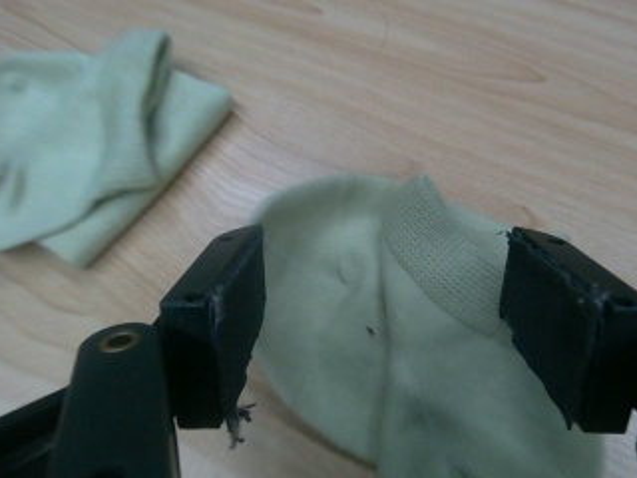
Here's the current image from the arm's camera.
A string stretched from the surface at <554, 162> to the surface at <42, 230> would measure 170mm.
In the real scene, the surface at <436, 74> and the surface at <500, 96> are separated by 26mm, point to point.
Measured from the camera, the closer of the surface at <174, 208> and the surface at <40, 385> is the surface at <40, 385>.
